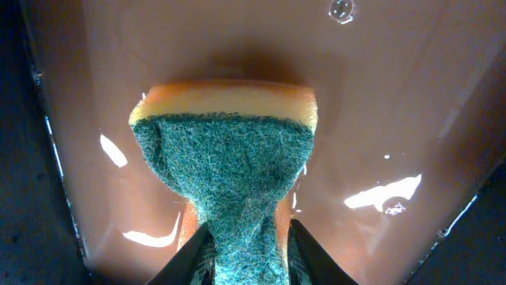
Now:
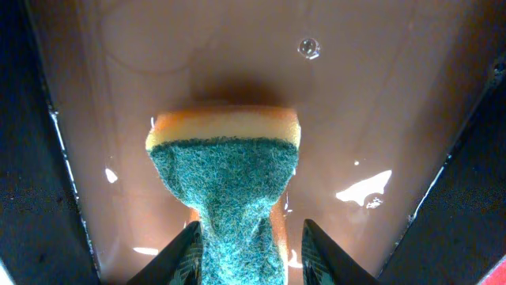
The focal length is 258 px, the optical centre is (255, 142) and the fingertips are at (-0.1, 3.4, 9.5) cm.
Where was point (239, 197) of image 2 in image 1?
[238, 189]
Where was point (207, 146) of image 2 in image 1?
[200, 122]
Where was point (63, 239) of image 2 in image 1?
[43, 219]
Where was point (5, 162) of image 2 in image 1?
out of view
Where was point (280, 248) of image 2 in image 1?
[284, 253]
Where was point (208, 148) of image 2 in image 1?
[201, 125]
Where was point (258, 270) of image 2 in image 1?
[258, 276]
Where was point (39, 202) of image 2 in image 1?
[15, 174]
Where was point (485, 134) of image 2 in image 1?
out of view
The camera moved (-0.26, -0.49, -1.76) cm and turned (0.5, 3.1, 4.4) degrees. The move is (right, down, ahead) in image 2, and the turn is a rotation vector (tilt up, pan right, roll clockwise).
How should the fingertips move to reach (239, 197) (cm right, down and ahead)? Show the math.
Match in image 1: (238, 189)
Lens distortion: small, but the parallax is too slight for a reliable depth
Depth ≈ 9.7 cm
Right of the camera = (x − centre x) × depth / focal length = (239 − 255) × 9.7 / 258 = -0.6 cm
Down from the camera = (y − centre y) × depth / focal length = (197 − 142) × 9.7 / 258 = 2.1 cm
Offset = (right, down, depth) − fingertips = (-0.6, 2.1, 9.7) − (-0.1, 3.4, 9.5) = (-0.5, -1.3, 0.2) cm
If I closed now, would that point be between the fingertips? maybe
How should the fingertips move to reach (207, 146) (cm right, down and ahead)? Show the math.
Match in image 1: (200, 122)
Lens distortion: small
With the camera's turn undone = (200, 122) rotated by (-0.5, -3.1, -4.4) degrees = (184, 129)
Disparity in x = 184 − 207 = -23 px
Pixels from centre = 184 − 255 = -71 px
Depth = (focal length × move right − pixels from centre × move ahead) / disparity = (258 × (-0.26) − (-71) × (-1.76)) / (-23) = (-67.08 − 124.96) / (-23) = -192.04 / (-23) = 8.3 cm
Right of the camera = (x − centre x) × depth / focal length = (207 − 255) × 8.3 / 258 = -1.5 cm
Down from the camera = (y − centre y) × depth / focal length = (146 − 142) × 8.3 / 258 = 0.1 cm
Offset = (right, down, depth) − fingertips = (-1.5, 0.1, 8.3) − (-0.1, 3.4, 9.5) = (-1.4, -3.3, -1.2) cm
If I closed now, would that point be between the fingertips? no
